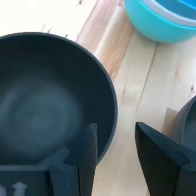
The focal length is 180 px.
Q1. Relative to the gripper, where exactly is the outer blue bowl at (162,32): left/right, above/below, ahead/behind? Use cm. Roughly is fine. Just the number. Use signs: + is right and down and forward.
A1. (7, -6, 16)

